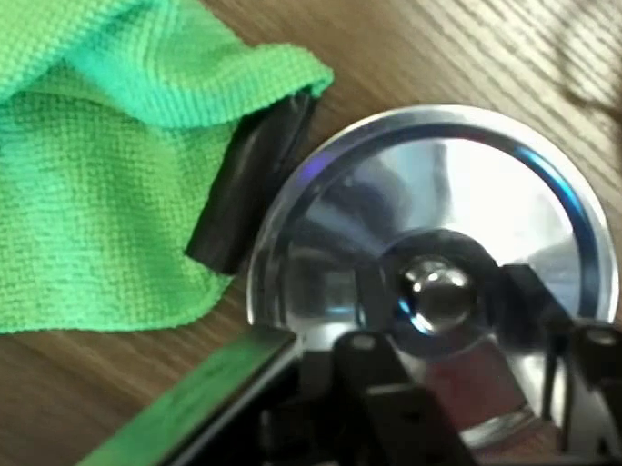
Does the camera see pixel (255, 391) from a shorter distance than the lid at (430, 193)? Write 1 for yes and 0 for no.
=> 1
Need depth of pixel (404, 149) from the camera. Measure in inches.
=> 6.7
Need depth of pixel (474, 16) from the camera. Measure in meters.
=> 0.174
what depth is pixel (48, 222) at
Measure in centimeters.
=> 16.8
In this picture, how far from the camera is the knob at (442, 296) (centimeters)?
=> 15.5
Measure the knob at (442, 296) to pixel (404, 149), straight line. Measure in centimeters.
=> 4.0
